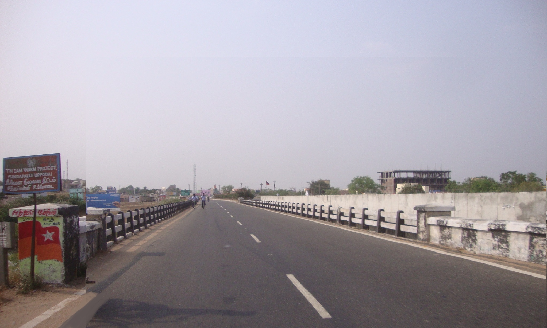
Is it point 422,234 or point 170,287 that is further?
point 422,234

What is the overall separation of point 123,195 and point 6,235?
27.0 ft

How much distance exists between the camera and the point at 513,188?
20.6 m

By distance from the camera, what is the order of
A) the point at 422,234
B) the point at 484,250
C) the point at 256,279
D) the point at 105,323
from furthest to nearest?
the point at 422,234, the point at 484,250, the point at 256,279, the point at 105,323

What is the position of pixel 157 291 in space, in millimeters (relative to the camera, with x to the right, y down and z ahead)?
(-1936, 2118, 5953)

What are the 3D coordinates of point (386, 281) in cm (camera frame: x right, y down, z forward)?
(201, 209, 637)

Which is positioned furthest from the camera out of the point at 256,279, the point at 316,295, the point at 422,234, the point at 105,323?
the point at 422,234

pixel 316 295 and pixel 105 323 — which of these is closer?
pixel 105 323

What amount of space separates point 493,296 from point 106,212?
971cm

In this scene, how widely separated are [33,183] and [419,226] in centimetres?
1018

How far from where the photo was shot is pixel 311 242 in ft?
38.1

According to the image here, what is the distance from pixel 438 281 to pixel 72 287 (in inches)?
253

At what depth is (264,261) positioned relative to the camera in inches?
329

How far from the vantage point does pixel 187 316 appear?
4746mm

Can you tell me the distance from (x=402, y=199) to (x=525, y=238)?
10631mm

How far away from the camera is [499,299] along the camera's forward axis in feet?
17.1

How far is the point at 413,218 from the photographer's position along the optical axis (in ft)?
39.1

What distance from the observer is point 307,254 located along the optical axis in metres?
9.17

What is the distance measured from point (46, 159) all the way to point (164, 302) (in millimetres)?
2816

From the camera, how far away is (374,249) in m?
9.84

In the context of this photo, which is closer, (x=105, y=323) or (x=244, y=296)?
(x=105, y=323)

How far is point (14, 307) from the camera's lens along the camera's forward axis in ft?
17.3

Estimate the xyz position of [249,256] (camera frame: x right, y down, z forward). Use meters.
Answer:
(-0.62, 2.33, 9.08)
